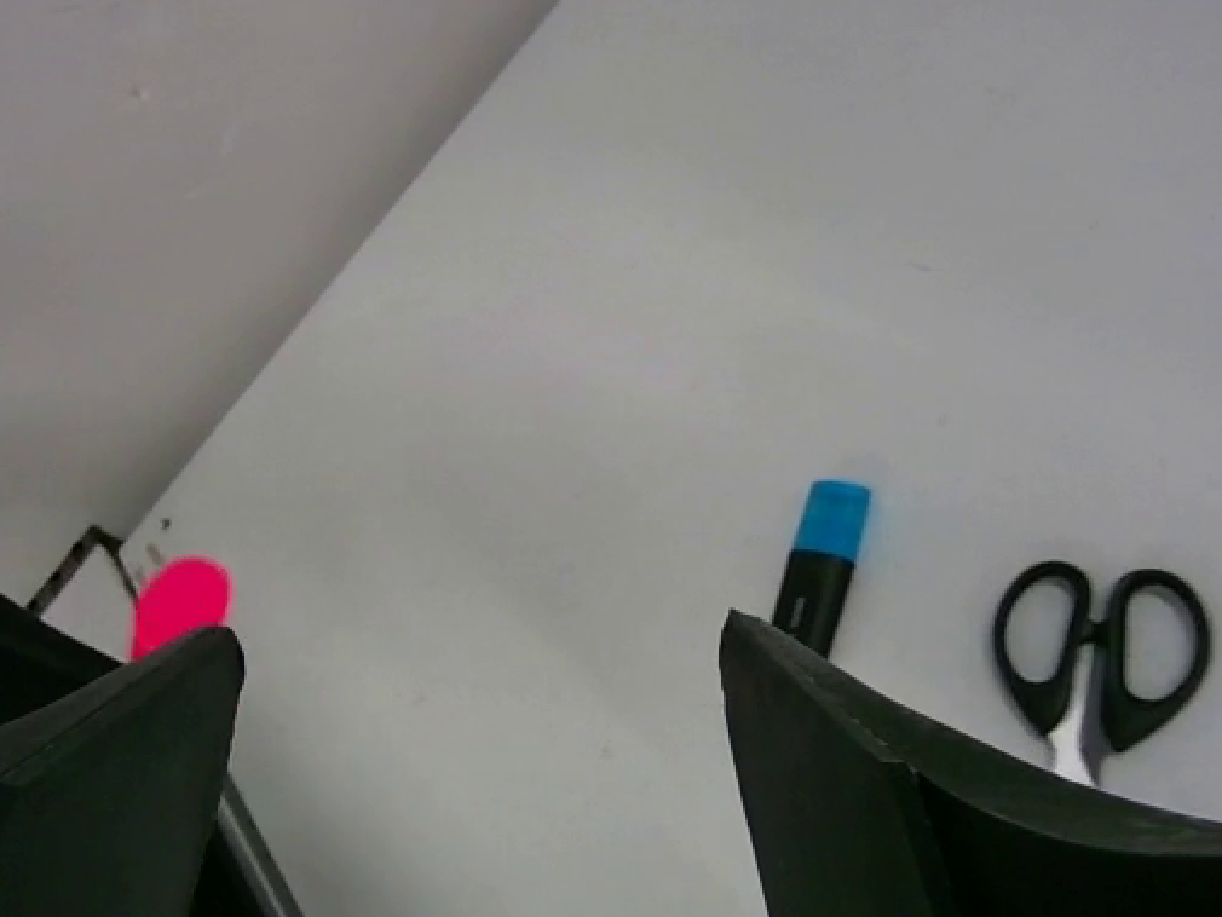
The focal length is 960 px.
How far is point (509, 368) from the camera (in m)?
0.553
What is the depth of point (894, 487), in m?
0.389
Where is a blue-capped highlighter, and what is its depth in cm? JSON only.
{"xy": [823, 557], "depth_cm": 37.8}
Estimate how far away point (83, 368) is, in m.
0.672
